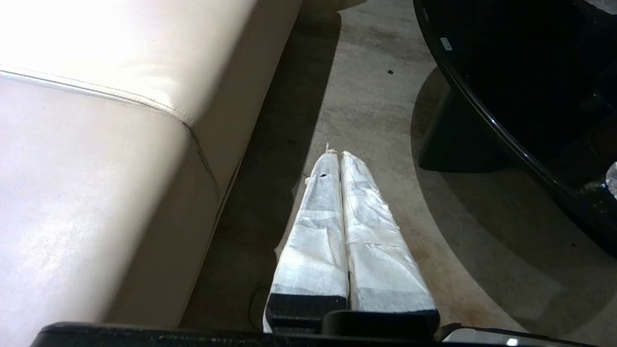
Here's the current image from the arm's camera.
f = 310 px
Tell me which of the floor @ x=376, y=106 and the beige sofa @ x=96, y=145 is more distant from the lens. floor
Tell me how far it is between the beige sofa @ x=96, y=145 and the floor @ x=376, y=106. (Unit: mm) 761
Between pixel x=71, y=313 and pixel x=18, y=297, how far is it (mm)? 43
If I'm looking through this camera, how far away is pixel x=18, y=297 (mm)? 245
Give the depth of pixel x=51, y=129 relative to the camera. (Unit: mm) 320
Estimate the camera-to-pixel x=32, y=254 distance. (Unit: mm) 261
